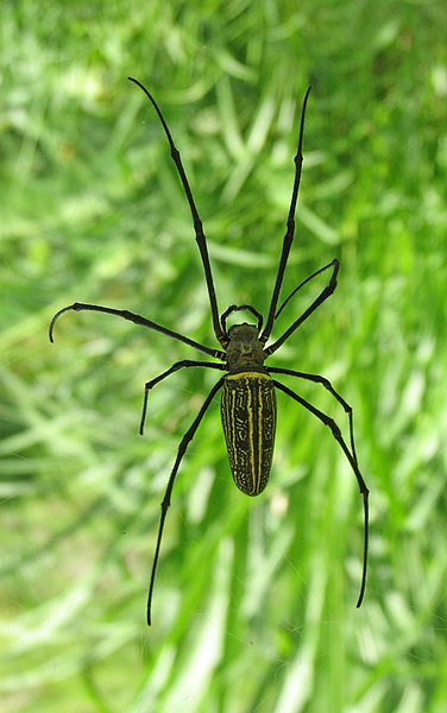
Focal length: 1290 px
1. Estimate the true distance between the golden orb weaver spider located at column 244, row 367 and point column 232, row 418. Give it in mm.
14
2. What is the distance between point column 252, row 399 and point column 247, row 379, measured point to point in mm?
6
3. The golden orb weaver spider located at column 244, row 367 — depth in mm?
340
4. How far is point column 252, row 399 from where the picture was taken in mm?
341
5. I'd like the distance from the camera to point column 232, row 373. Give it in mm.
342
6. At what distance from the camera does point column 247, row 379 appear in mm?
340
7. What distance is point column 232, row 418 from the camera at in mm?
340
